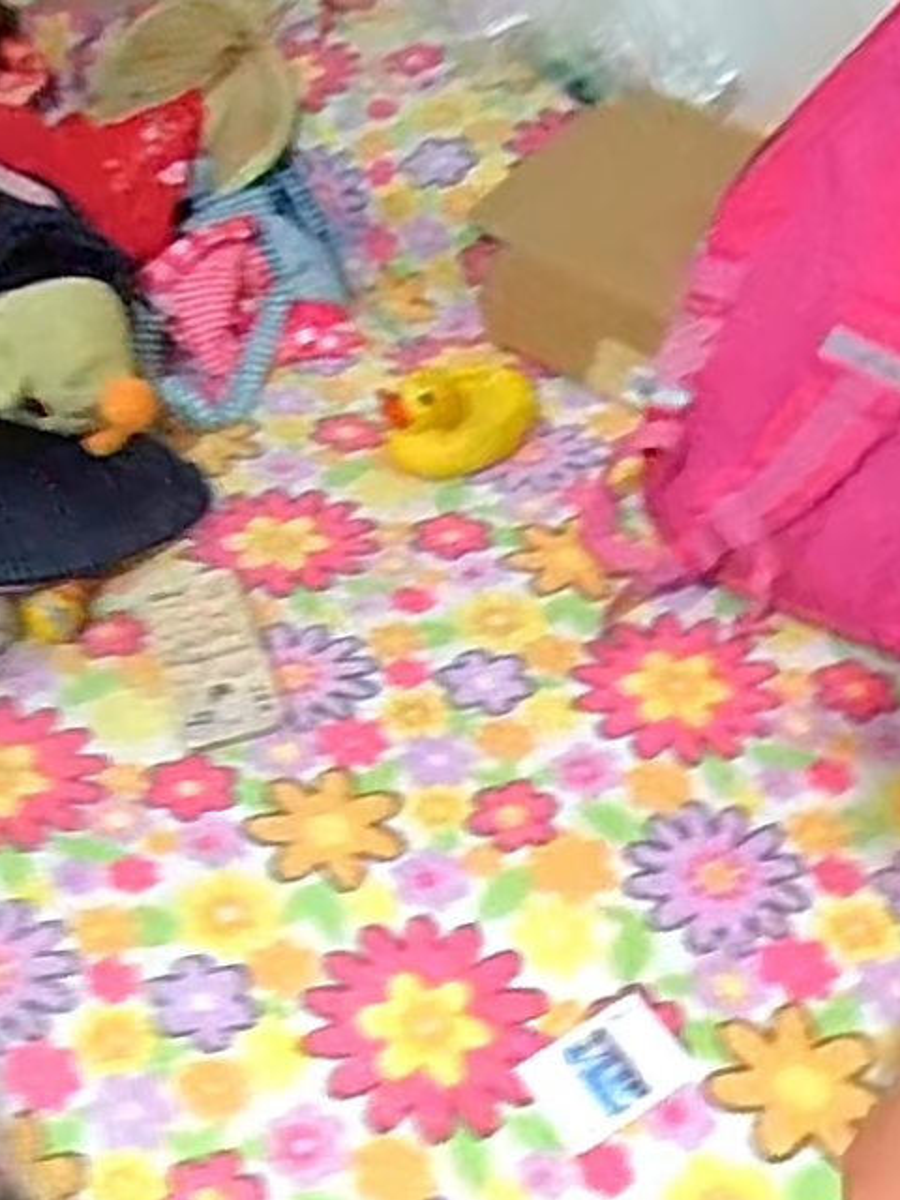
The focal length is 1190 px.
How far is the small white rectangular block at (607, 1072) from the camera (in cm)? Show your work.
Opposite edges: (543, 1117), (671, 1030)
Physical span ~ 8.8 cm
Span in pixels = sqrt((671 - 543)**2 + (1117 - 1030)**2) = 155 px
Distance from the camera = focal length * physical span / span in pixels = 1190 * 8.8 / 155 = 67.6 cm
